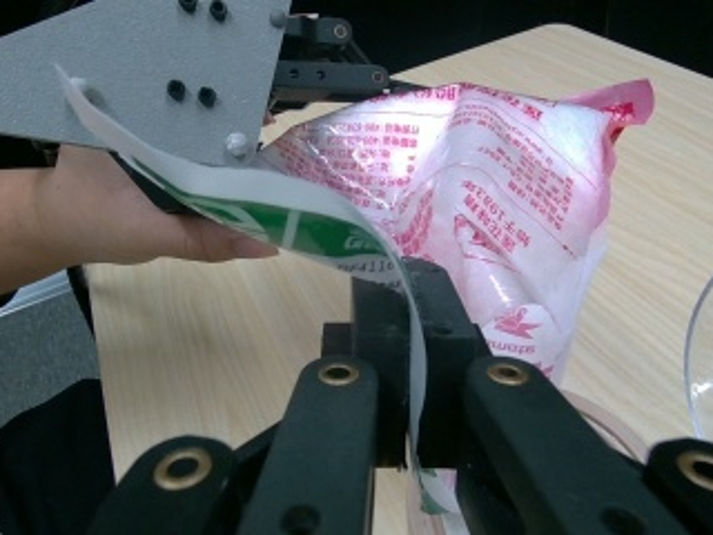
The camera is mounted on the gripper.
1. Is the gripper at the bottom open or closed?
Closed on a strip
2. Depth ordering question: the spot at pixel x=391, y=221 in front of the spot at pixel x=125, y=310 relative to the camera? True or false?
True
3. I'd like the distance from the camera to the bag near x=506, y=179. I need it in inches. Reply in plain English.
I'd estimate 6.0 inches.
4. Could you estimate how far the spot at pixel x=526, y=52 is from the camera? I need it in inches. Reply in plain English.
21.9 inches from the camera.
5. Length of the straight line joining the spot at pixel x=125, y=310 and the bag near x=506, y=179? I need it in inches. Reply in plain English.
Close to 11.4 inches.
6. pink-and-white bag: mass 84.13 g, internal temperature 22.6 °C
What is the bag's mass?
The bag's mass is 84.13 g.
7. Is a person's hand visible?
Yes, a hand is visible on the left.
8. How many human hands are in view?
One hand
